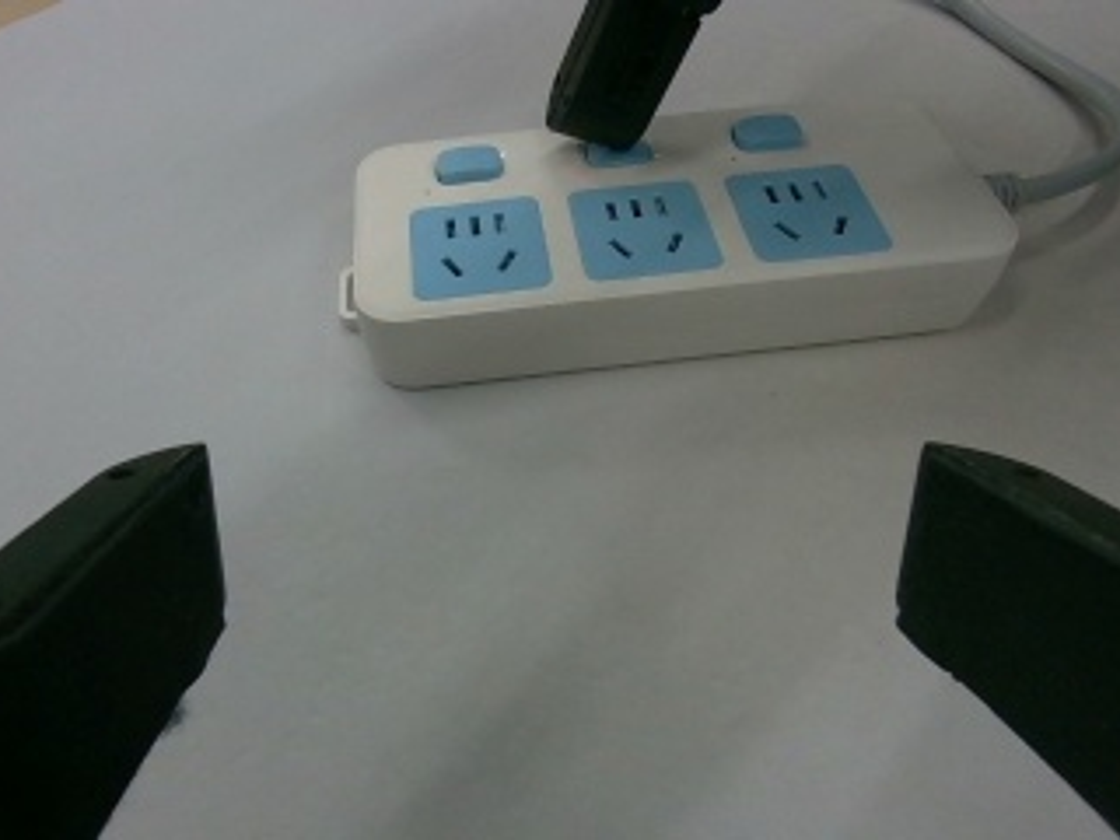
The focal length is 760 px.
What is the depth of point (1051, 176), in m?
0.222
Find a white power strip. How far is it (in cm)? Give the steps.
Location: (785, 225)
Edge pixels: (343, 273), (994, 202)
Span in the image = √((994 - 343)² + (273 - 202)²) = 655 px
True span ≈ 16.5 cm
Distance = focal length × true span / span in the image = 760 × 16.5 / 655 = 19.1 cm
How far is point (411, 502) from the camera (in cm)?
18.3
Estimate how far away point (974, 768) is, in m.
0.142
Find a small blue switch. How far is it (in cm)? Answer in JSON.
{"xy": [467, 166], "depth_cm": 20.7}
